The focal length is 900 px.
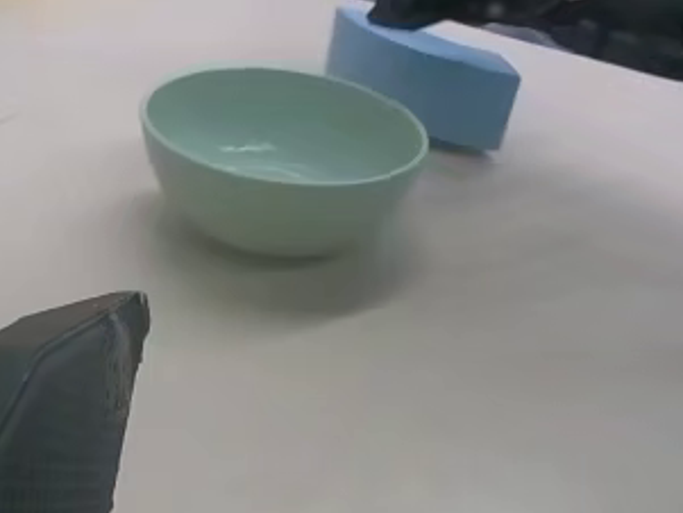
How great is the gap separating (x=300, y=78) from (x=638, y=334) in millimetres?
206

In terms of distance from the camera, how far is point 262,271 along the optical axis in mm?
403

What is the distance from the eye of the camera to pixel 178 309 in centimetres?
37.3

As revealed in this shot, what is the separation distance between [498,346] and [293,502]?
12.5 cm

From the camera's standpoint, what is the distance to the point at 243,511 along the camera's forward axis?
28.7cm

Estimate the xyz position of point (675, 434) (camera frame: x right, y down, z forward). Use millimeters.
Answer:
(130, 70, 341)

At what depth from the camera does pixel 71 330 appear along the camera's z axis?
8.3cm

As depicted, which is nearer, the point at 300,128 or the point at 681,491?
the point at 681,491

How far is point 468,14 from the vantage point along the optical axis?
503 millimetres

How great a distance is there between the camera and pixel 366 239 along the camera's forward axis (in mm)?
434

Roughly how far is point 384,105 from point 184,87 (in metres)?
0.096

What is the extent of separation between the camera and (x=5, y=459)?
0.066 m

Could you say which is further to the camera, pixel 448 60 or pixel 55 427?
pixel 448 60

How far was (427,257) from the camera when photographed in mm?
430

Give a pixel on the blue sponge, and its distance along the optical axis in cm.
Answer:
(436, 78), 50.1 cm

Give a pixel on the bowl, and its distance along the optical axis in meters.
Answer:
(282, 150), 0.454 meters

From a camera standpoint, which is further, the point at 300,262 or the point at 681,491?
the point at 300,262

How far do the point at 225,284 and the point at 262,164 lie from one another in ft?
0.273

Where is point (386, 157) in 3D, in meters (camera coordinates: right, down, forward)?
(0.023, -0.049, 0.442)
